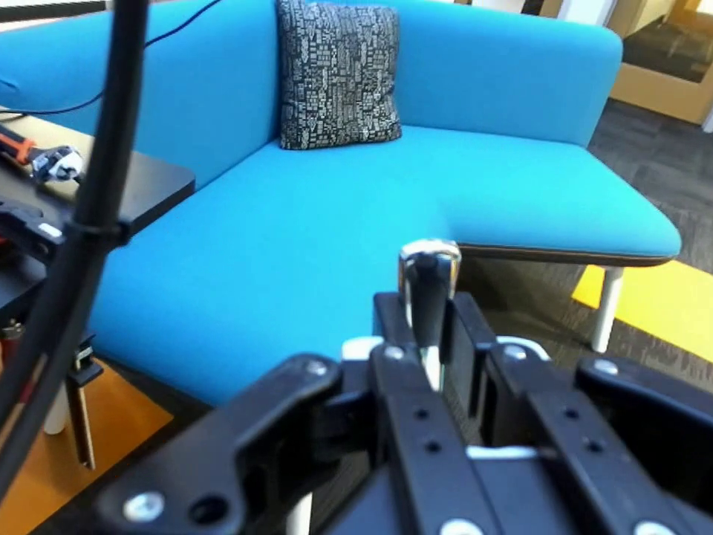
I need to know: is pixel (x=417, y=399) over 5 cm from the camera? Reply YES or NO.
YES.
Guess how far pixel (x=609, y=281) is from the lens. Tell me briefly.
Depth: 165 cm.
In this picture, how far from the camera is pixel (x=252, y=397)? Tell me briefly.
Pixel (x=252, y=397) sits about 11 cm away.
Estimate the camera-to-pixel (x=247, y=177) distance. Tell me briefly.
I'd say 130 cm.
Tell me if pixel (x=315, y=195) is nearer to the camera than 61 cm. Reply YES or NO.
NO.
